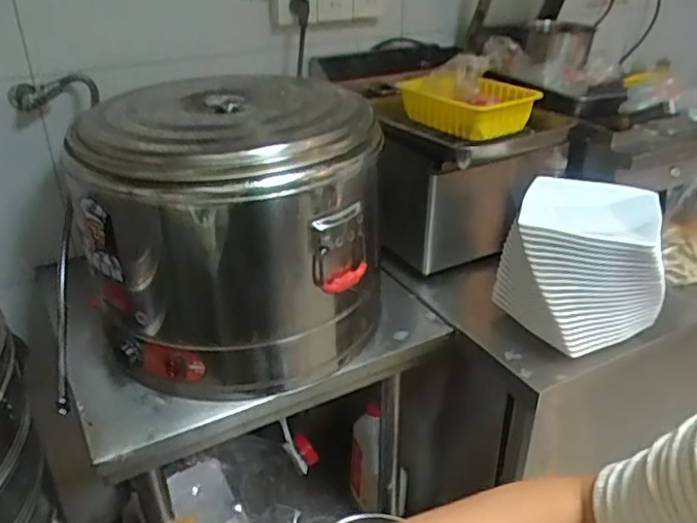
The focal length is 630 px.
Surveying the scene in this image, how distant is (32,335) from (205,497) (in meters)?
0.560

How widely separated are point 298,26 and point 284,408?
0.911 metres

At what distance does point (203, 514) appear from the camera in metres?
1.519

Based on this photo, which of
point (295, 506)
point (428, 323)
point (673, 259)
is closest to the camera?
point (428, 323)

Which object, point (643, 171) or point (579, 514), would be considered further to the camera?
point (643, 171)

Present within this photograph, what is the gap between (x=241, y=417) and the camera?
948 mm

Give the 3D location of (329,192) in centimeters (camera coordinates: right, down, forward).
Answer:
(-2.9, -10.7, 97.6)

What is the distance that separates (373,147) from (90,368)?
58.0 cm

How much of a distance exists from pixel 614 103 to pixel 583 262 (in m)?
0.656

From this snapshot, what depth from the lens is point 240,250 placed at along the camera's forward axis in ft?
3.103

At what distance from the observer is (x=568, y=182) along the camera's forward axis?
1094mm

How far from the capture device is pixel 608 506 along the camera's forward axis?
34.9cm

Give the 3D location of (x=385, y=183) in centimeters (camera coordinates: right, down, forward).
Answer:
(7.6, -15.9, 129.0)

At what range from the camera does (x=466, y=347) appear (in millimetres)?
1116

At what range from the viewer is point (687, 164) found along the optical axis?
1.408 m

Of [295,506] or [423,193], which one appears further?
[295,506]

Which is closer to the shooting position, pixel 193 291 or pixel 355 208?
pixel 355 208

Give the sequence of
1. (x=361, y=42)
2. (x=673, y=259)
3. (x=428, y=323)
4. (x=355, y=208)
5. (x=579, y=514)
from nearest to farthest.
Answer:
(x=579, y=514), (x=355, y=208), (x=428, y=323), (x=673, y=259), (x=361, y=42)

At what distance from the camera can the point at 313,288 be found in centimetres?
97.8

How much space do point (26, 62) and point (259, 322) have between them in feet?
2.308

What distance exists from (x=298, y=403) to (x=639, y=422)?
687 millimetres

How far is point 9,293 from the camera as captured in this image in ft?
4.720

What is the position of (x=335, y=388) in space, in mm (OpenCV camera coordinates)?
(-22, 206, 1025)
